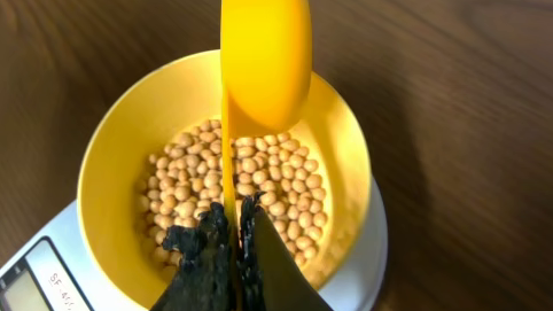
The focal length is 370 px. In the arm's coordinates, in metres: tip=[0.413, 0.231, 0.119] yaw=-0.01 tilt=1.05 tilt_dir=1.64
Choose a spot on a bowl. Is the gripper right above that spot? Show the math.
Bowl: at (174, 98)
Where the gripper would land: (222, 244)
Gap right in the image ≈ -0.033 m
Gap up in the image ≈ 0.089 m
Image right, in the arm's axes = (cos(yaw), sin(yaw)) = (cos(-0.01), sin(-0.01)) = (1.000, -0.010)
Image up, in the arm's axes = (-sin(yaw), cos(yaw)) = (0.010, 1.000)
Move = gap right * image right + gap up * image up = -0.033 * (1.000, -0.010) + 0.089 * (0.010, 1.000) = (-0.032, 0.089) m
Goal = tip + move = (0.413, 0.231) + (-0.032, 0.089) = (0.381, 0.320) m
Distance to move = sqrt((-0.032)^2 + 0.089^2) = 0.095 m
Lined up (within 0.02 m)? 0.095 >= 0.02, so no
